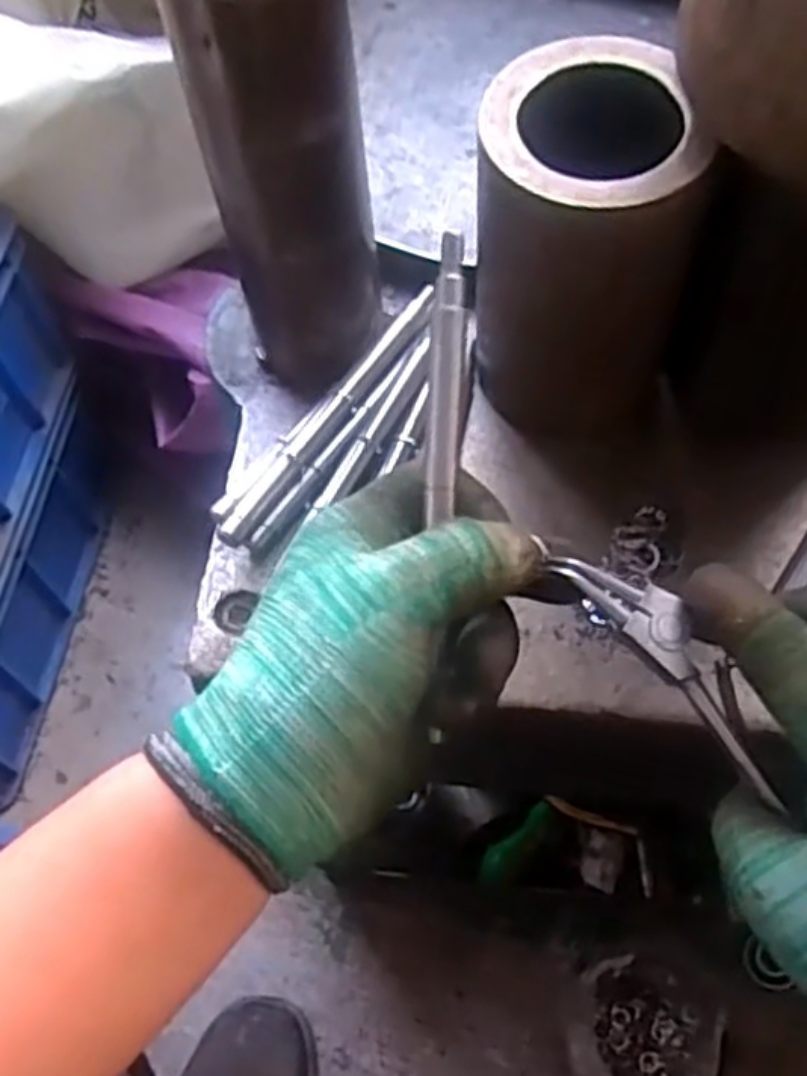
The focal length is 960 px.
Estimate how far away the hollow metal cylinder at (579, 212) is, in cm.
40.8
